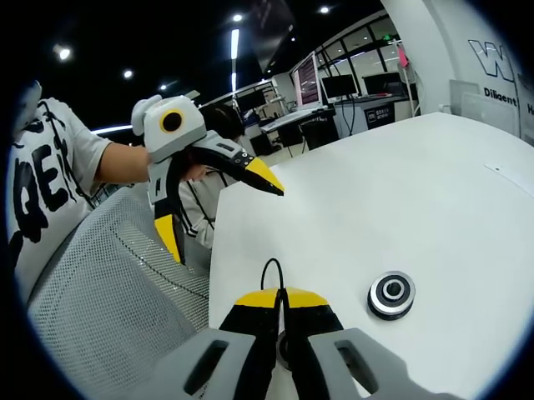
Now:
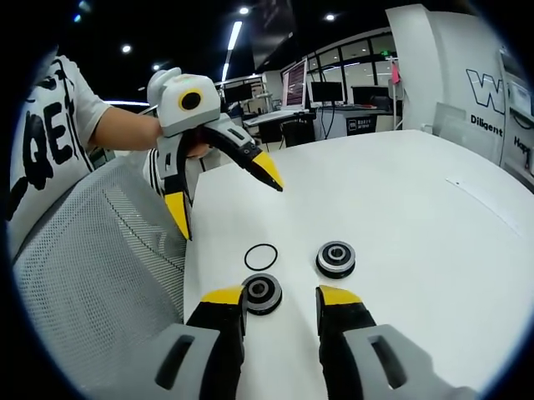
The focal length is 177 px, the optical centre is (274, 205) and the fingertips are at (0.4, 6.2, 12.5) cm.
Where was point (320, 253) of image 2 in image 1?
[373, 289]
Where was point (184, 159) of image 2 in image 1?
[178, 181]
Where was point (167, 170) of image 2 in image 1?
[157, 195]
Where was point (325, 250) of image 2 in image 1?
[380, 285]
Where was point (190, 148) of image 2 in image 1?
[187, 169]
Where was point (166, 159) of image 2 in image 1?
[156, 185]
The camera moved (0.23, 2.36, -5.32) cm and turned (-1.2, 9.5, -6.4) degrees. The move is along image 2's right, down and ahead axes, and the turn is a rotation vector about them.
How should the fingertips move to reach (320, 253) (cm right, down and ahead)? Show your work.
In image 1: (373, 289)
Lens distortion: too large to triangulate
Depth by eye ≈ 18.4 cm
Right of the camera ≈ 5.0 cm
Down from the camera ≈ 5.3 cm
Offset = (right, down, depth) − fingertips = (5.0, 5.3, 18.4) − (0.4, 6.2, 12.5) = (4.6, -0.9, 5.9) cm
Between the fingers? no
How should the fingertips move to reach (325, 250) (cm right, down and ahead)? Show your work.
In image 1: (380, 285)
Lens distortion: too large to triangulate
Depth by eye ≈ 18.6 cm
Right of the camera ≈ 5.6 cm
Down from the camera ≈ 5.0 cm
Offset = (right, down, depth) − fingertips = (5.6, 5.0, 18.6) − (0.4, 6.2, 12.5) = (5.2, -1.2, 6.1) cm
Between the fingers? no
